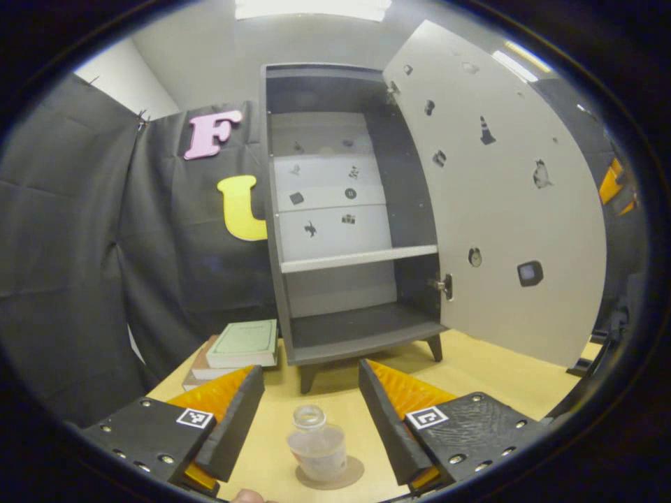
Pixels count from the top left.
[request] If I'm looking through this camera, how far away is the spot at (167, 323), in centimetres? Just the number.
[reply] 71.0
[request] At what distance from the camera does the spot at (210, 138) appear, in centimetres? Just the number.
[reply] 87.6
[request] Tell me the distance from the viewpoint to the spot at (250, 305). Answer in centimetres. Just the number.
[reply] 83.3
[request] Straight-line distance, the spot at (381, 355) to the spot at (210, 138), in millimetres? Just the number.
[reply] 1312
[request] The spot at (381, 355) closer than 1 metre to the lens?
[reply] Yes
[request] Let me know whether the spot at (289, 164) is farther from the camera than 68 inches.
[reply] No
